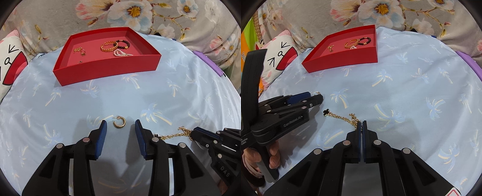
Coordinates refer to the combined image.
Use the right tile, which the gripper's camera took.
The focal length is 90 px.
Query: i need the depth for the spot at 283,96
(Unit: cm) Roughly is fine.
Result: 14 cm
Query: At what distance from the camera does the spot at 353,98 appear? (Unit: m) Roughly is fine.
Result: 0.16 m
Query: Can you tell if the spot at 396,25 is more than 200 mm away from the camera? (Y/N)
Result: Y
